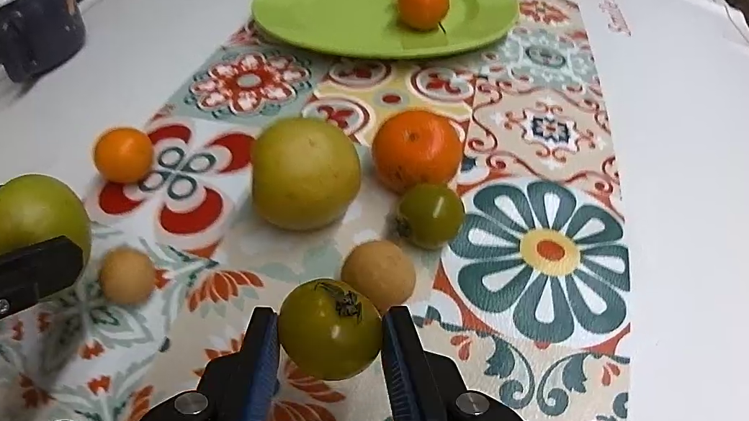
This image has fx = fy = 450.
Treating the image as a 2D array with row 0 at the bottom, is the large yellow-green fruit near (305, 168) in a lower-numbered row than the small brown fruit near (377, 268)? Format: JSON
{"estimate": "no"}
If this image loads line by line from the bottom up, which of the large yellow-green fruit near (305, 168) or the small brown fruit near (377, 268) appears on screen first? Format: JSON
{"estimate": "the small brown fruit"}
